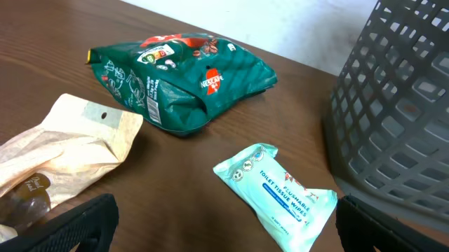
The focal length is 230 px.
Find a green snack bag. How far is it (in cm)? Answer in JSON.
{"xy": [178, 76], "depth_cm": 27.6}
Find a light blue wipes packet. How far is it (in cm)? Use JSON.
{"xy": [293, 207], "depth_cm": 22.0}
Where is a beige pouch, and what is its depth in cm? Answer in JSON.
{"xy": [59, 156], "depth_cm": 19.1}
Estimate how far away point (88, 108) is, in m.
0.26
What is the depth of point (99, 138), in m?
0.23
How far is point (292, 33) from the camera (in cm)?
55.6
